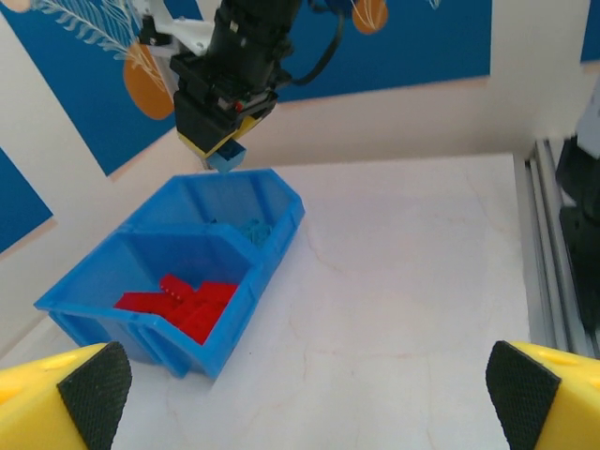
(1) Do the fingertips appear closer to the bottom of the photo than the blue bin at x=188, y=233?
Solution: yes
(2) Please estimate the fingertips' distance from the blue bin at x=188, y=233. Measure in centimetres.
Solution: 42.5 centimetres
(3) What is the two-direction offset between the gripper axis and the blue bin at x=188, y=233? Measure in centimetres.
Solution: left 15.3 centimetres; down 15.2 centimetres
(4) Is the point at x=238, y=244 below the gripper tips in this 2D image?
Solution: no
